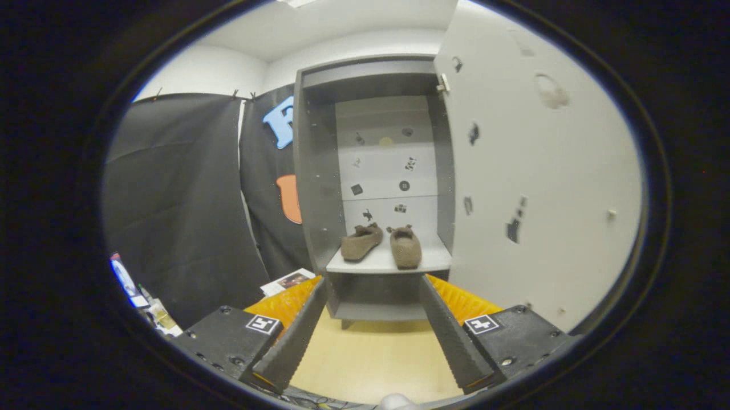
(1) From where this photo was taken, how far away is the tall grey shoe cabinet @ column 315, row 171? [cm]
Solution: About 48.0 cm from the camera.
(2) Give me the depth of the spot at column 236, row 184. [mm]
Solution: I'd estimate 904 mm.
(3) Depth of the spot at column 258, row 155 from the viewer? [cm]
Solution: Close to 92.4 cm.
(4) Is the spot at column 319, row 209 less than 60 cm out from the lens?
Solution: Yes
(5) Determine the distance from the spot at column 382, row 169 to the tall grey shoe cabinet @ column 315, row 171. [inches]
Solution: 11.2 in
